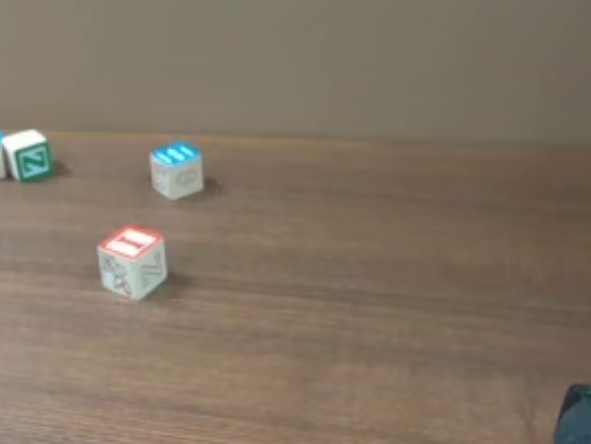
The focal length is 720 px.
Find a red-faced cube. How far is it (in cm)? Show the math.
Position in the image: (132, 249)
Opposite edges: (131, 227), (131, 297)
Apparent span = 297 - 227 = 70 px
Actual span: about 4.3 cm
Distance = focal length * actual span / apparent span = 720 * 4.3 / 70 = 44.2 cm
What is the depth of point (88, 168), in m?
0.604
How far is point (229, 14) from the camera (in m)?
0.605
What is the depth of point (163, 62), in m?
0.637
